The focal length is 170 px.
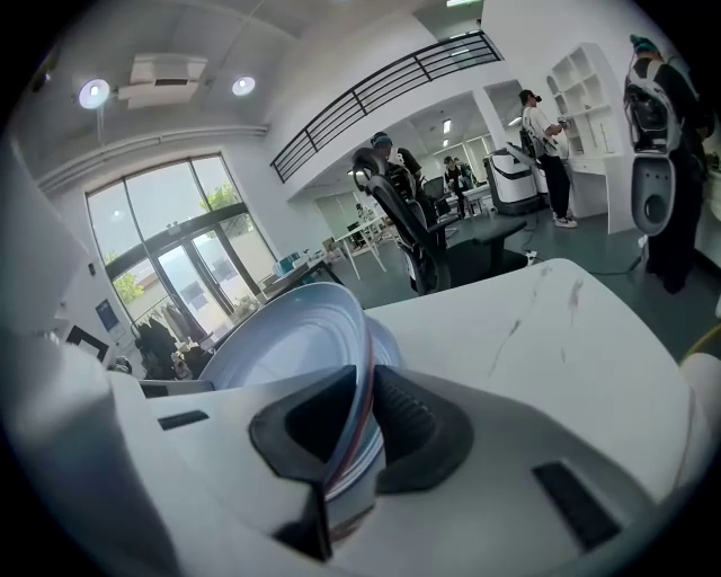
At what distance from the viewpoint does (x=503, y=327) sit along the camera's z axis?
14.5 centimetres

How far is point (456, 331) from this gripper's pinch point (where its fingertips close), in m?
0.126

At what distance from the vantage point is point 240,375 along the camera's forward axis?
0.146 metres

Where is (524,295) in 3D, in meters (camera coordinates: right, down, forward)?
(0.189, 0.014, 0.159)

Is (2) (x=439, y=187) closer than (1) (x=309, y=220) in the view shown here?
Yes

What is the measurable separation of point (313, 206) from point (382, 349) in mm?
6045

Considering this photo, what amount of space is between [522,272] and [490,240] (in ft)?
1.410

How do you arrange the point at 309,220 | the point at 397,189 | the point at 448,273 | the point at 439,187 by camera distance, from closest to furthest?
the point at 397,189 < the point at 448,273 < the point at 439,187 < the point at 309,220

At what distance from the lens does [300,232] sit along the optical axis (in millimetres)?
4717

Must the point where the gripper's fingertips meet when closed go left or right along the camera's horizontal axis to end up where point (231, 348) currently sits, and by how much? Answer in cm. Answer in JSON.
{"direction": "left", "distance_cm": 14.1}

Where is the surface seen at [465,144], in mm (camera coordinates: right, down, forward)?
(3856, -5413, 4899)

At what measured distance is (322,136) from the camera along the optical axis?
3.250 m

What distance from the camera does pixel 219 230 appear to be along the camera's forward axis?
305.4cm

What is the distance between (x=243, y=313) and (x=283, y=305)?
100.3 centimetres

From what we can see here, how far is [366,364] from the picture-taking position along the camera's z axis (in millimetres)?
101

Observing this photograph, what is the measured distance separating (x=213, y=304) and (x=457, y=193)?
5570 mm

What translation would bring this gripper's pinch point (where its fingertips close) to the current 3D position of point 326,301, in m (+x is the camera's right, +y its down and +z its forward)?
(-0.031, -0.037, 0.050)

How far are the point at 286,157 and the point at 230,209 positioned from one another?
2.107 meters

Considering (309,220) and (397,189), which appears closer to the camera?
(397,189)

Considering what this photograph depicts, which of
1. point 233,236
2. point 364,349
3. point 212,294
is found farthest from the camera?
point 233,236

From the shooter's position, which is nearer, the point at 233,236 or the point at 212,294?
the point at 212,294

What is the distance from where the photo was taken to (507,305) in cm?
16.3

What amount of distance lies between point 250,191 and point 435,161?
639.1cm

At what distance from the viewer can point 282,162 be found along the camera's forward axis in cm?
396.7

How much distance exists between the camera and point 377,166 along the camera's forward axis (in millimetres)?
568

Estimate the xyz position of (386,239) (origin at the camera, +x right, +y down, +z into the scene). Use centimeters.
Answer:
(54.1, -117.2, 432.5)

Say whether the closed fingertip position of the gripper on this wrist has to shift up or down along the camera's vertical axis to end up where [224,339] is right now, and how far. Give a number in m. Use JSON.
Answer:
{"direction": "down", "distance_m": 0.241}
